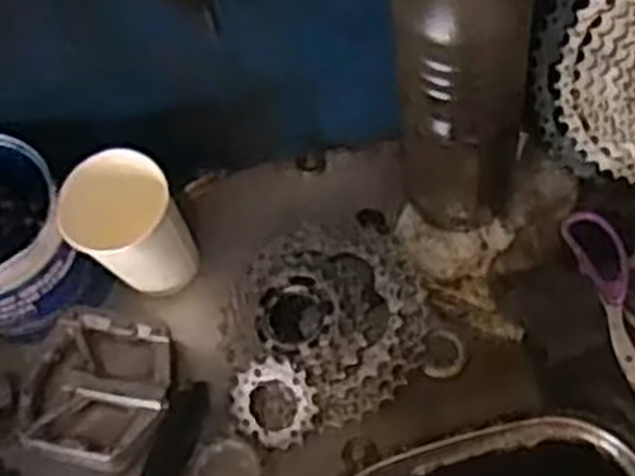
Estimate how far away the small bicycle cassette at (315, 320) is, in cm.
60.8
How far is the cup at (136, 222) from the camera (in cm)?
60.2
